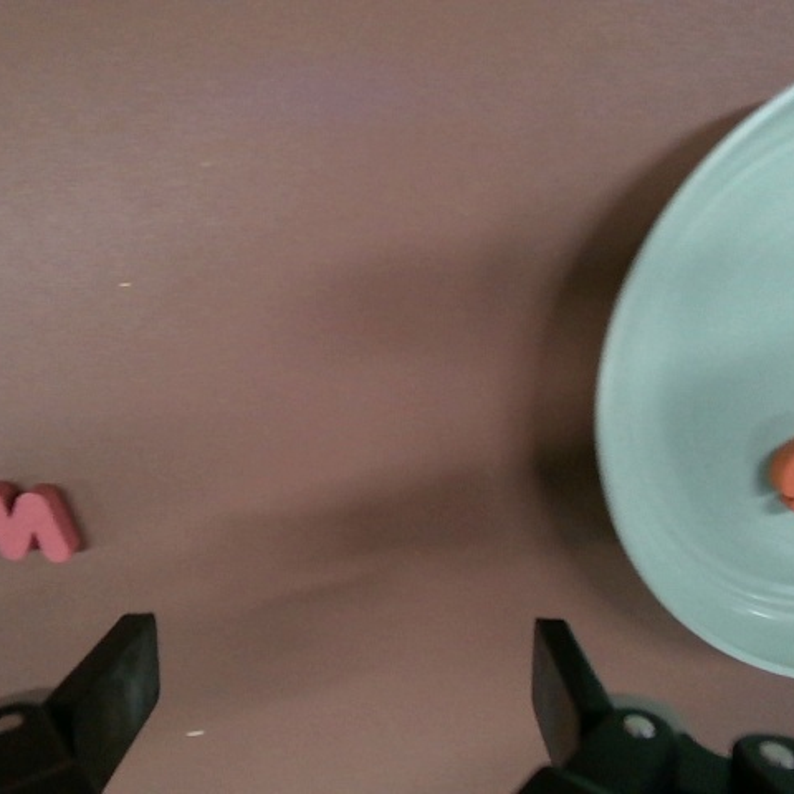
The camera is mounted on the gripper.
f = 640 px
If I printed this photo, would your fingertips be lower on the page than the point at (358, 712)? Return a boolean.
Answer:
False
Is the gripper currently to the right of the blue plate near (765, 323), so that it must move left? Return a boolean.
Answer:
False
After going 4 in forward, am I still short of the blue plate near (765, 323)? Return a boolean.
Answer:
False
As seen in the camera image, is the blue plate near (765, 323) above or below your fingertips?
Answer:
Above
